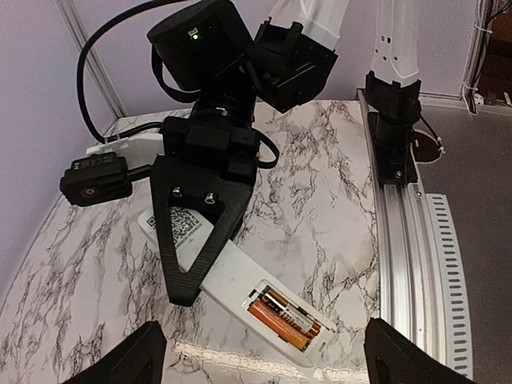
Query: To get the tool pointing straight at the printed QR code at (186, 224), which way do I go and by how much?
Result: 50 mm to the left and 1 mm up, roughly.
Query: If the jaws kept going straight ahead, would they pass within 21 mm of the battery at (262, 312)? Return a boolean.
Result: False
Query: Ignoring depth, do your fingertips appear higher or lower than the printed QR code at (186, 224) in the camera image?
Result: In the camera image, the fingertips appear lower than the printed QR code at (186, 224).
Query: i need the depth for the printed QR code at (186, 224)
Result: The printed QR code at (186, 224) sits about 170 mm away.
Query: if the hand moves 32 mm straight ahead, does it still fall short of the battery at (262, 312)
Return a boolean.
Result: True
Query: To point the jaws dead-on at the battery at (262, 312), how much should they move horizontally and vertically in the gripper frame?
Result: The sideways and vertical offset from the gripper's axis to the battery at (262, 312) is 1 mm to the left and 41 mm down.
